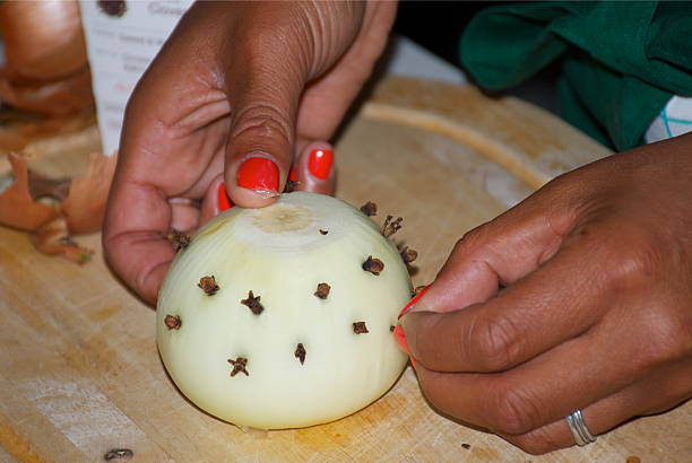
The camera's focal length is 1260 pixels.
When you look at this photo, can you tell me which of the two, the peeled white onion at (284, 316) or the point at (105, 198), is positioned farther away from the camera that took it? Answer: The point at (105, 198)
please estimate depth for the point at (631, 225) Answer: Roughly 13.9 inches
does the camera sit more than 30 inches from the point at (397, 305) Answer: Nope
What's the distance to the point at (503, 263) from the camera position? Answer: Roughly 15.2 inches
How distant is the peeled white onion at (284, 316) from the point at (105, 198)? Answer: Roughly 5.6 inches
